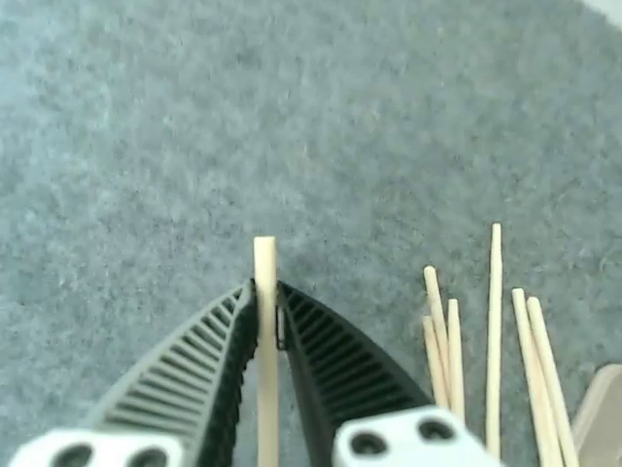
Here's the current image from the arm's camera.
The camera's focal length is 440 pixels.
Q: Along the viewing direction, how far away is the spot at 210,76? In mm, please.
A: 212 mm
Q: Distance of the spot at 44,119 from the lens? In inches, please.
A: 7.5 in
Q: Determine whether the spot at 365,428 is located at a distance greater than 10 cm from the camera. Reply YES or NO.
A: NO
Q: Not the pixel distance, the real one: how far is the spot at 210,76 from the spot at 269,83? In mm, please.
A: 29 mm
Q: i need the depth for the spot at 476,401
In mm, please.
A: 213 mm
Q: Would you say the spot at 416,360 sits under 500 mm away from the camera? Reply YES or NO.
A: YES
